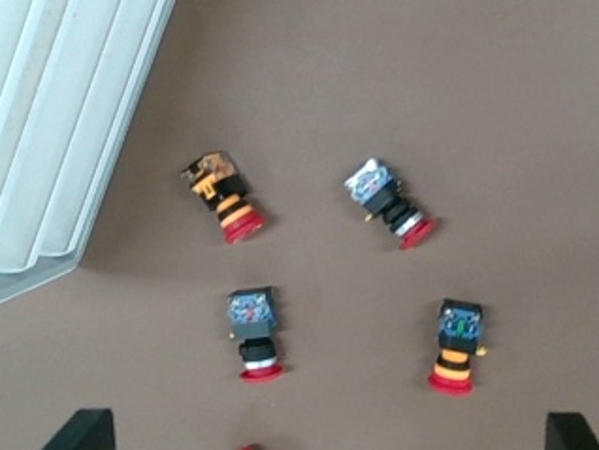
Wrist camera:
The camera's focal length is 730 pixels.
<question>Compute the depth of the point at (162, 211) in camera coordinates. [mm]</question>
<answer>665 mm</answer>
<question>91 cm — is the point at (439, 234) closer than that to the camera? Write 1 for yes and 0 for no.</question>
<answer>1</answer>
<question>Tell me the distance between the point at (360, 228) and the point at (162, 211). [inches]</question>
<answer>7.0 in</answer>
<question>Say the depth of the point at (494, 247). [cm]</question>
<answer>61.8 cm</answer>
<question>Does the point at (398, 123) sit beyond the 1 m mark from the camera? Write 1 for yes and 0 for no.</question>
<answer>0</answer>
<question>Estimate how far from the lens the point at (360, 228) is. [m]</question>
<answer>0.636 m</answer>
